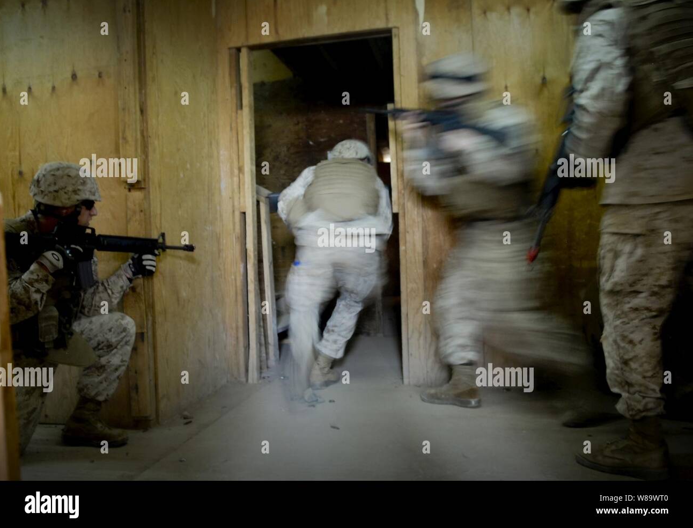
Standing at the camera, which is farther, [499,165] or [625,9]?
[499,165]

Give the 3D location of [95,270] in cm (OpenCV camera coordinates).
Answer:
(-133, 4, 241)

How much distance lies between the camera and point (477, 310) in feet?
7.90

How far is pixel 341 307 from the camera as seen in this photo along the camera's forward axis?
3.25 m

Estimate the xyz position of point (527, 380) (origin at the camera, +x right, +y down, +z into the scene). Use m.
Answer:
(1.19, 0.77, 2.99)

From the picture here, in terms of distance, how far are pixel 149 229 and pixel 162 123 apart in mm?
644

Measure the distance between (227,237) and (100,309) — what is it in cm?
110

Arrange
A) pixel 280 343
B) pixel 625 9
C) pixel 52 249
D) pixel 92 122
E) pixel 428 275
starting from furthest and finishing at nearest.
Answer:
pixel 280 343 > pixel 428 275 > pixel 92 122 > pixel 52 249 > pixel 625 9

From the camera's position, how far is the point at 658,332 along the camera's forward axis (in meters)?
1.75

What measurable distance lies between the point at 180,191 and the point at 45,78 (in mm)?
986

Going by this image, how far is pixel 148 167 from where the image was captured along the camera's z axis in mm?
2525

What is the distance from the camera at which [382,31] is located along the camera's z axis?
3068 millimetres

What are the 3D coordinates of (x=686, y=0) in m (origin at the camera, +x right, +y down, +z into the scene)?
(1.21, -0.94, 1.62)

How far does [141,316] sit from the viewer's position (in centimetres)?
253

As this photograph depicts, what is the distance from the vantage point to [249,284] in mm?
3334

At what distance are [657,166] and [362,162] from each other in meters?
1.83

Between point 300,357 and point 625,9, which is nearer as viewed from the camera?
point 625,9

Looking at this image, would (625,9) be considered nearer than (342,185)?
Yes

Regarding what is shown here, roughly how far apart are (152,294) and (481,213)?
1.86 metres

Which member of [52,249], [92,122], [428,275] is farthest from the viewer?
[428,275]

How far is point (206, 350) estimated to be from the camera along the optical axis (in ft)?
10.0

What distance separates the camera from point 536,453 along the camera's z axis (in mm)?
2063

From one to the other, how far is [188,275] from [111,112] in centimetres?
103
